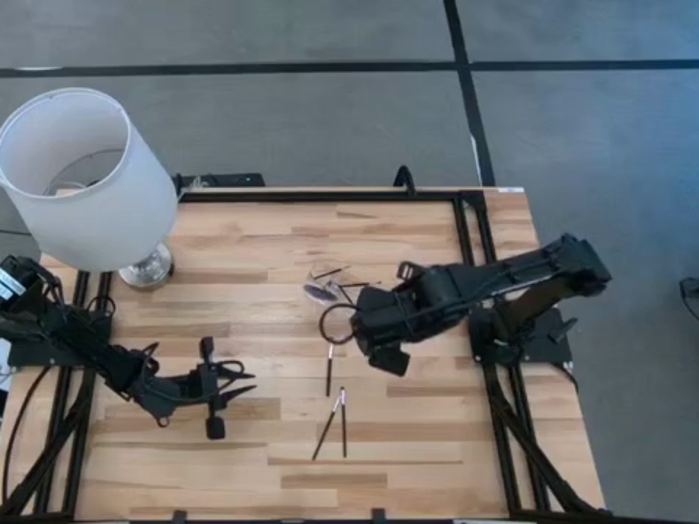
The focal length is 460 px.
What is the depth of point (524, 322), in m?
0.869
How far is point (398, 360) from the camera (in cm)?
74.0
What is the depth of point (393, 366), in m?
0.738
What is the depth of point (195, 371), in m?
0.797
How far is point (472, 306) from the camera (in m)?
0.578
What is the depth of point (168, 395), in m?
0.748
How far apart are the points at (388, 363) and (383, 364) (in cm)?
0.8
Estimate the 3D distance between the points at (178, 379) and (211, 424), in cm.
10.0
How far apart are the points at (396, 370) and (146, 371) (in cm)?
42.2
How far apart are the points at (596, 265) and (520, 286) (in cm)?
15.4
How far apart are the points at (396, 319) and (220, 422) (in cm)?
39.1
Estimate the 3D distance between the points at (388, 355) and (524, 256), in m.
0.252
